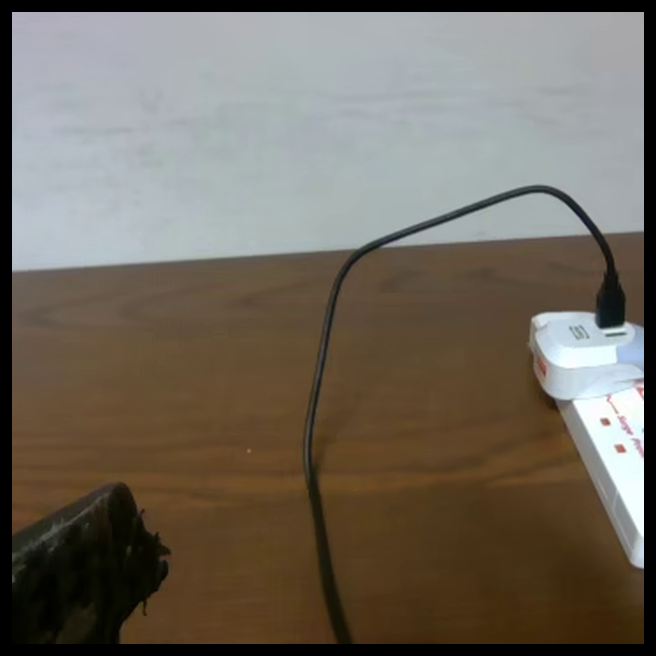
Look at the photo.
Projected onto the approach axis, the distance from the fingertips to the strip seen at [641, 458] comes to 173mm.
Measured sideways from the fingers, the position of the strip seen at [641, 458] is 119mm to the right.
